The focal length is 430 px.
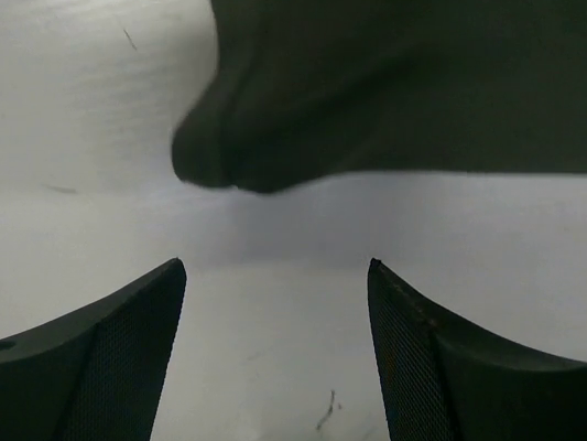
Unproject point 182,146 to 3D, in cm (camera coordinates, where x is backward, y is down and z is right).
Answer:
(-16.6, -2.9, -4.3)

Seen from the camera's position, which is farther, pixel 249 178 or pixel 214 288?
pixel 214 288

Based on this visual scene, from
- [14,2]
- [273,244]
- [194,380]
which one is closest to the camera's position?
[14,2]

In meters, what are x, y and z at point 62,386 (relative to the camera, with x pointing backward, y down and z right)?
(-0.071, 0.027, -0.038)

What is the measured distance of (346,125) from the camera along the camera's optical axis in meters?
0.16

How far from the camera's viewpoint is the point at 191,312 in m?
0.21

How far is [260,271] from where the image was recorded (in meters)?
0.20

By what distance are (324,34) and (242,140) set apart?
0.154ft

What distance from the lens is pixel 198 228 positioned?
0.19 meters

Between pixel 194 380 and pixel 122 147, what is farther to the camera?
pixel 194 380

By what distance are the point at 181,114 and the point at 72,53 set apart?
0.135ft

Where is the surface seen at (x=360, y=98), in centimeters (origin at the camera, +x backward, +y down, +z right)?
(-15.8, -4.4, 2.4)

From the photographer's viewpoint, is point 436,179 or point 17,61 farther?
point 436,179

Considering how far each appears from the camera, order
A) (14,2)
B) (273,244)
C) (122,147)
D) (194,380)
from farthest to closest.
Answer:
1. (194,380)
2. (273,244)
3. (122,147)
4. (14,2)

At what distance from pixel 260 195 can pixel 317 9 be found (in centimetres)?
7.4

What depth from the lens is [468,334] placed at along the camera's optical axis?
3.35 inches

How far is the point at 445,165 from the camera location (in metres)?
0.18

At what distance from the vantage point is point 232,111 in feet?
0.51

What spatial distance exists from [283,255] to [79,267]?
93mm

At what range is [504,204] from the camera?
0.19 meters

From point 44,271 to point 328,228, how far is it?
5.16 inches

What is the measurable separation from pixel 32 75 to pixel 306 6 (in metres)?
0.10

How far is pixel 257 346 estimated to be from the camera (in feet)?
0.75
